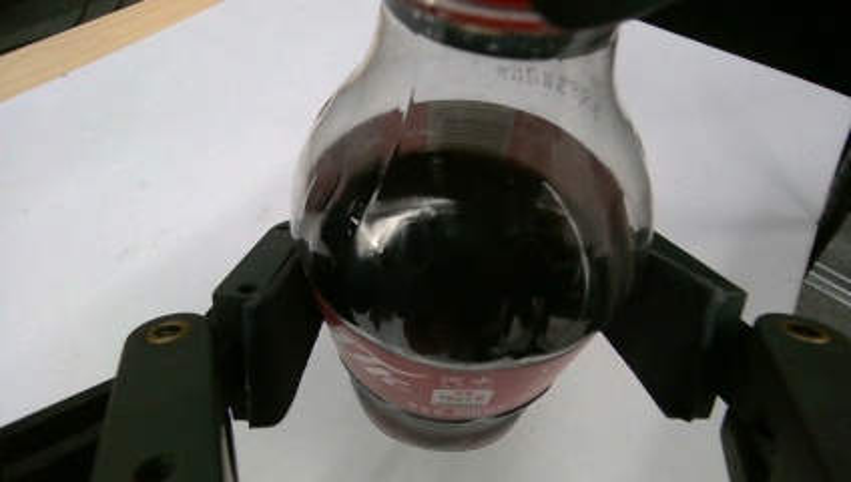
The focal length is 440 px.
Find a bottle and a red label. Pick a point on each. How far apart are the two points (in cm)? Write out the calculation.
Bottle: at (470, 201), depth ~ 6.6 cm
Red label: at (438, 392), depth ~ 8.1 cm
Gap in the image plane ~ 3.4 cm
Depth gap = 8.1 - 6.6 = 1.5 cm
Total distance = sqrt(gap in the image plane**2 + depth gap**2) = sqrt(3.4**2 + 1.5**2) = 3.7 cm
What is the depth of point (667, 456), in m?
0.199
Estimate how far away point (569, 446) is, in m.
0.199
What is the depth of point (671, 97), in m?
0.352
